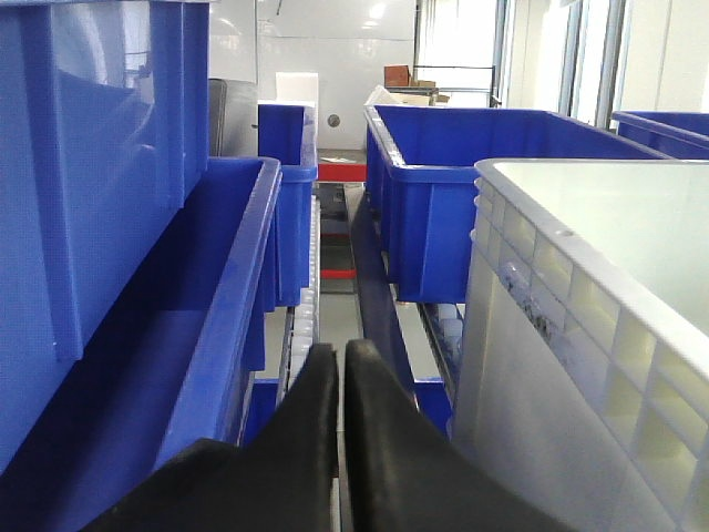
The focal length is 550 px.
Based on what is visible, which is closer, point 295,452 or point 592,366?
point 295,452

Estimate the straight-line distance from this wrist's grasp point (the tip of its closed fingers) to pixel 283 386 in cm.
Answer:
40.1

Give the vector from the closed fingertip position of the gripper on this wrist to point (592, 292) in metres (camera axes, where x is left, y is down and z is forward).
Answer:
(-0.095, -0.011, 0.088)

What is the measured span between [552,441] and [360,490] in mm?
214

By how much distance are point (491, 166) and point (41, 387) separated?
274 mm

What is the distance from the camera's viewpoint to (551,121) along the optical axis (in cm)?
96.9

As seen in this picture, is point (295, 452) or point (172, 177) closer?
point (295, 452)

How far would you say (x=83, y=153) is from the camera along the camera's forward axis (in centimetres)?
24.1

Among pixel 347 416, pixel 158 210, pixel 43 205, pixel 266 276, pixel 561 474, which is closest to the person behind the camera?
pixel 347 416

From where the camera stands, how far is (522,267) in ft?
0.93

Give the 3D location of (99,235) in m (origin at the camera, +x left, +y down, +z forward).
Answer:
(0.118, -0.003, 0.267)

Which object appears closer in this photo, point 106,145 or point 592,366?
point 592,366

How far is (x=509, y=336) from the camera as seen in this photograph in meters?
0.32

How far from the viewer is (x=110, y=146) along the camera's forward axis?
0.28 metres

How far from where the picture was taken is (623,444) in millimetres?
194

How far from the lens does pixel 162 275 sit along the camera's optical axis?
563mm

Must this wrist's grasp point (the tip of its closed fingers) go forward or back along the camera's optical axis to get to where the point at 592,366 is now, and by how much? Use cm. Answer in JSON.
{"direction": "forward", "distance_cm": 9.3}

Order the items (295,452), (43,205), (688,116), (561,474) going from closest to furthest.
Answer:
(295,452) < (43,205) < (561,474) < (688,116)

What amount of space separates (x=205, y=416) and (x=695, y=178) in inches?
13.88

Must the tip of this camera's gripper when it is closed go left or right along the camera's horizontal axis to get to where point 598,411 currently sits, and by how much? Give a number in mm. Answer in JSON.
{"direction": "right", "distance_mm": 98}

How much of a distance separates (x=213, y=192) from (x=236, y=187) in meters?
0.02

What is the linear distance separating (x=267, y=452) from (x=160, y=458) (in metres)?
0.12

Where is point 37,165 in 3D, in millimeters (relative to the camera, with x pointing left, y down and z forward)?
(110, -28, 199)

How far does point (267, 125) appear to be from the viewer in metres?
0.92

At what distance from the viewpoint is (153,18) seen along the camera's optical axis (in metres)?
0.33

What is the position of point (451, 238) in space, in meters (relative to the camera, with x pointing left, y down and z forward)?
(-0.123, -0.003, 0.612)

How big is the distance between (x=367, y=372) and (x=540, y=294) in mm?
183
